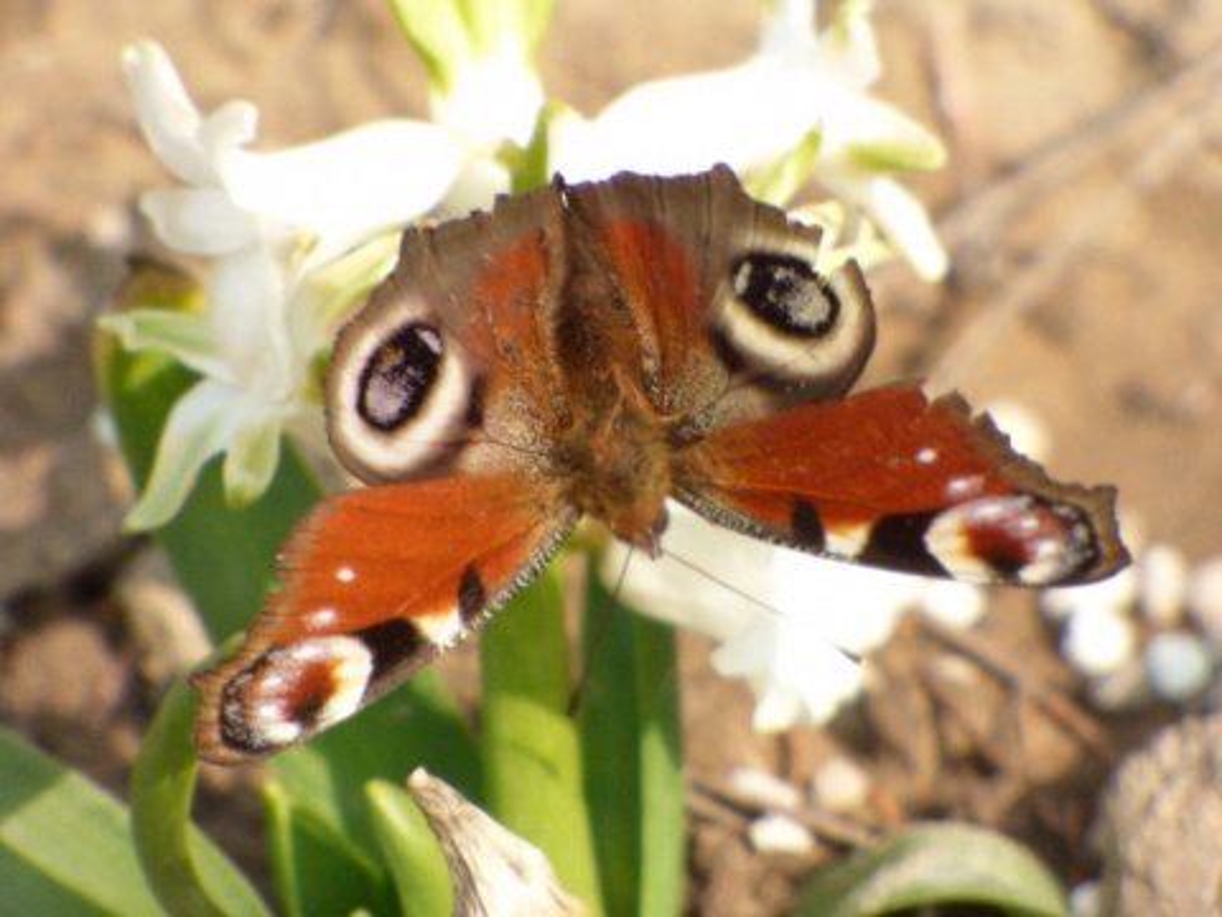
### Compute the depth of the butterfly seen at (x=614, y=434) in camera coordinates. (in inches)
The depth is 6.6in.

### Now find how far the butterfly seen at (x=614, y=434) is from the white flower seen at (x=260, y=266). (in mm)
The distance is about 25mm.

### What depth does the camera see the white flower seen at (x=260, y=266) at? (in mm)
Its depth is about 173mm.

